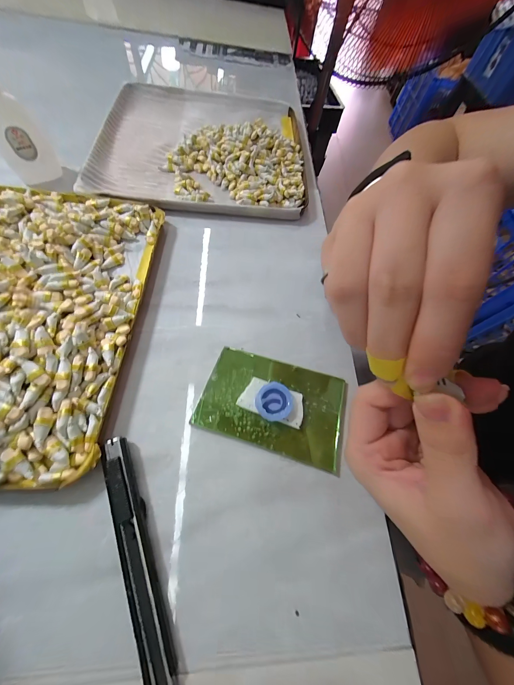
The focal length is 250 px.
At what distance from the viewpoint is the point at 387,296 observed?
0.307 ft

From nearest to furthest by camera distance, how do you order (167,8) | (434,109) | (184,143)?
(184,143) → (167,8) → (434,109)

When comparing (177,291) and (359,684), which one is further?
(177,291)

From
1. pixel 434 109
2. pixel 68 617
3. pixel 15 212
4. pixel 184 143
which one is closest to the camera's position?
pixel 68 617

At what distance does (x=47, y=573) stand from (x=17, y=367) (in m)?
0.116

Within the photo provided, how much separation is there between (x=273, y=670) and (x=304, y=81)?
80.31 inches

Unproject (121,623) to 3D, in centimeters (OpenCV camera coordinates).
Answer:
(-6.9, 14.4, 12.8)

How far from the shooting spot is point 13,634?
124 millimetres

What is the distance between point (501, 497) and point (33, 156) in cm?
45.8

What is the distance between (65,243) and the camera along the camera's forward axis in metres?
0.209

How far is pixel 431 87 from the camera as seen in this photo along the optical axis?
141.8 cm

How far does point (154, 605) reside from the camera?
0.431ft

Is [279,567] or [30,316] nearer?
[279,567]

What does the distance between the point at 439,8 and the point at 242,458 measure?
77.2cm

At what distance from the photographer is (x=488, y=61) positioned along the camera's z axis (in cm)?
121.7

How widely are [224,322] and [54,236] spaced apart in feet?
0.502

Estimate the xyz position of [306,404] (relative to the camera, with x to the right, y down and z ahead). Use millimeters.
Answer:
(37, 47, 188)

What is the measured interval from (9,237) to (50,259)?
0.150ft

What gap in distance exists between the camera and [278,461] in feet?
0.565

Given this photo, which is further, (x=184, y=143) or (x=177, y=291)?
(x=184, y=143)

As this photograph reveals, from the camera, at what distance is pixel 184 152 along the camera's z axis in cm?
29.6

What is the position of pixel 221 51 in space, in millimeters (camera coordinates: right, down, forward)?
(-62, -510, 439)

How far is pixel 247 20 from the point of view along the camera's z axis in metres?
0.608
